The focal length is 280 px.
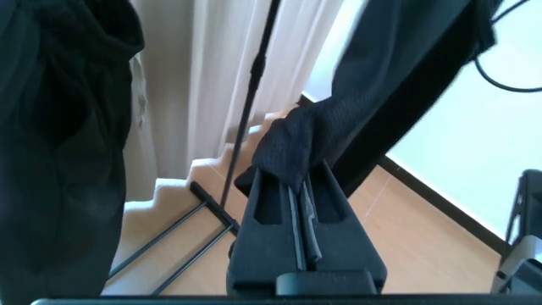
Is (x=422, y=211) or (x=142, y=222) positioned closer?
(x=142, y=222)

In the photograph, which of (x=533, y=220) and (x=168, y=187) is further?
(x=168, y=187)

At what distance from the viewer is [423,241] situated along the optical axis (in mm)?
1479

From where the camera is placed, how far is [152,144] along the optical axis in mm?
1059

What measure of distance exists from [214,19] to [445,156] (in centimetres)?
134.8

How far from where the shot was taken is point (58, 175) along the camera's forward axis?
263 millimetres

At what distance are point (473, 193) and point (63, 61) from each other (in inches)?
70.87

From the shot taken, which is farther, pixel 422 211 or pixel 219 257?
pixel 422 211

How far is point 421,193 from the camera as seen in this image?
5.471 feet

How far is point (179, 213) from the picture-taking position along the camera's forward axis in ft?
4.094

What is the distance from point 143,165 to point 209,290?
0.546m

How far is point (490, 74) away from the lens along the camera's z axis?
118.8 cm

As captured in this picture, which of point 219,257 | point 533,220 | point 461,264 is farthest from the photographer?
point 461,264

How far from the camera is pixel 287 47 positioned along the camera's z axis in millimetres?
1315

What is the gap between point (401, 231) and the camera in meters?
1.486

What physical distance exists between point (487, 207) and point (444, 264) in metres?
0.387

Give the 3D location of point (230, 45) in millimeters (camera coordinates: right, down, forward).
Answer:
(-130, -374, 965)

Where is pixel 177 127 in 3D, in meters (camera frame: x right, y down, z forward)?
(-0.334, -0.092, 1.021)

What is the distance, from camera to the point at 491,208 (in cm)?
144.6

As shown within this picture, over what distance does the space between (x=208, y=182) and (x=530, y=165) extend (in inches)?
59.23

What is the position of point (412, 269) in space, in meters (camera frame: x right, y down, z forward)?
(0.712, 0.581, 1.355)

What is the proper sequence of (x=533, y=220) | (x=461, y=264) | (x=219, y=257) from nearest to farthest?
1. (x=533, y=220)
2. (x=219, y=257)
3. (x=461, y=264)

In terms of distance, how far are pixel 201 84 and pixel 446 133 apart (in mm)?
1237
